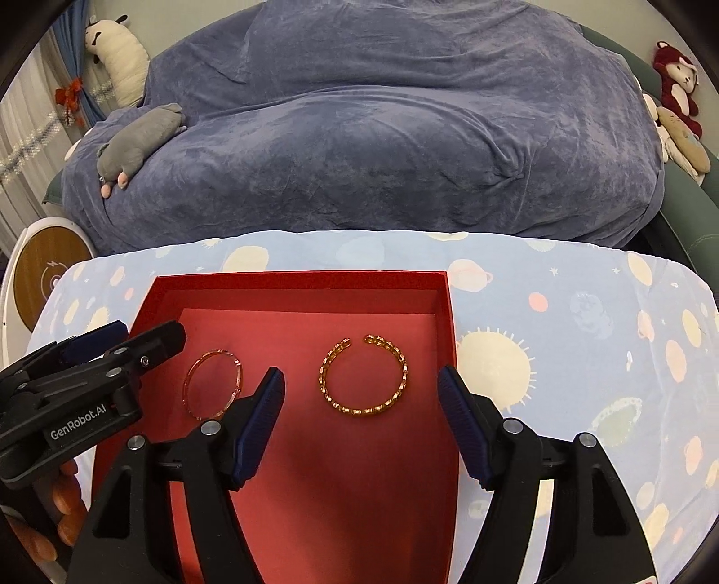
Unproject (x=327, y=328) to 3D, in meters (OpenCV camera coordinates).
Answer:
(-0.025, 0.019, 0.208)

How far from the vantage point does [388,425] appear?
16.4 cm

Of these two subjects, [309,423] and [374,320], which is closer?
[309,423]

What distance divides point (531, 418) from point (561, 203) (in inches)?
26.96

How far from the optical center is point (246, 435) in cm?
7.4

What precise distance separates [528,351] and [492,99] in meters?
0.836

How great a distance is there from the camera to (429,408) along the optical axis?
16.7 cm

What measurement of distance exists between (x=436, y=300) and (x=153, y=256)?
0.359 m

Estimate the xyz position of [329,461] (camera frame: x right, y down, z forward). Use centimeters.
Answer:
(-2.0, 10.0, 15.4)

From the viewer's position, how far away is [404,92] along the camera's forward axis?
63.6cm

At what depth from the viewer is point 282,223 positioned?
2.386ft

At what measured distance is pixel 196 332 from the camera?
0.719 ft

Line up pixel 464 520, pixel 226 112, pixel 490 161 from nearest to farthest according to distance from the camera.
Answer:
pixel 464 520 → pixel 490 161 → pixel 226 112

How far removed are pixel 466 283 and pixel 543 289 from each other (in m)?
0.073

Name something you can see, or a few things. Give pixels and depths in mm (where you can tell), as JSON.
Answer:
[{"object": "closed bangle", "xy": [212, 383]}, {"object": "open-ended gold chain bangle", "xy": [364, 376]}, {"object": "red tray", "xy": [297, 281], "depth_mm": 187}]

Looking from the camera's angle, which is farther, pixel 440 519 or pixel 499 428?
pixel 440 519

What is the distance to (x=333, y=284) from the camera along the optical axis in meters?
0.187

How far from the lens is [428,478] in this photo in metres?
0.141
